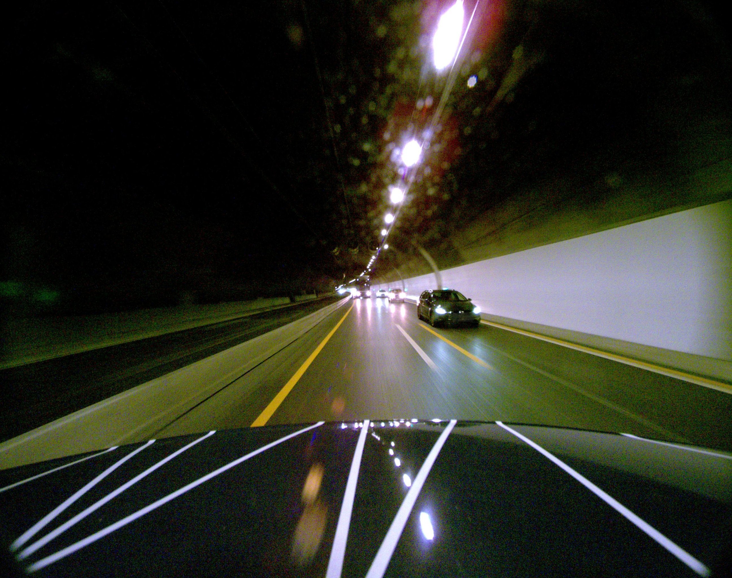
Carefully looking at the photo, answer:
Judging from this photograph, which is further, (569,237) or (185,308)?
(185,308)

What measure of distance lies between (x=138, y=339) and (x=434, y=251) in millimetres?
19213

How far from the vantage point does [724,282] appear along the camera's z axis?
4964 mm

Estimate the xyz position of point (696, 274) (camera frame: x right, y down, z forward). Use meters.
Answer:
(6.87, -0.36, 5.37)

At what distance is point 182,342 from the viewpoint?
9.00m

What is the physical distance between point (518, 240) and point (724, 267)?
6.09 m

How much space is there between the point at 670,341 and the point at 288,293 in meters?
32.0

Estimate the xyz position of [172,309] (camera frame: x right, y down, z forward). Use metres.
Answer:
(-9.86, 0.88, 13.02)

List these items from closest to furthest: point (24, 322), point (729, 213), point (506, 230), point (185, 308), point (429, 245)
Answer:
point (729, 213) → point (24, 322) → point (506, 230) → point (185, 308) → point (429, 245)

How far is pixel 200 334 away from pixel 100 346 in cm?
299

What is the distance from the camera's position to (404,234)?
931 inches

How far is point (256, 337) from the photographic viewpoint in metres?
9.42

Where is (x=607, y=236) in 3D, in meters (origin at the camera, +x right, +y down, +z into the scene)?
(6.64, -1.53, 7.11)

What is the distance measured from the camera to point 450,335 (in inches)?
342

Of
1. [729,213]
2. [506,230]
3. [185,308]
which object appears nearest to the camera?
[729,213]

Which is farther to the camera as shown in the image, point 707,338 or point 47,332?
point 47,332

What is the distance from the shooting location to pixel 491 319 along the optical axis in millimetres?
11962

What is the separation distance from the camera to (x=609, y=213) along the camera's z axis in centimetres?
677

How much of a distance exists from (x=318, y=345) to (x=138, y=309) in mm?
9028

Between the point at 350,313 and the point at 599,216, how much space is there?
13.8m

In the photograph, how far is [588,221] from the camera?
7.41m

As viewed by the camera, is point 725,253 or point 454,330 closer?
point 725,253

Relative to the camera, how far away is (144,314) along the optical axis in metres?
11.3
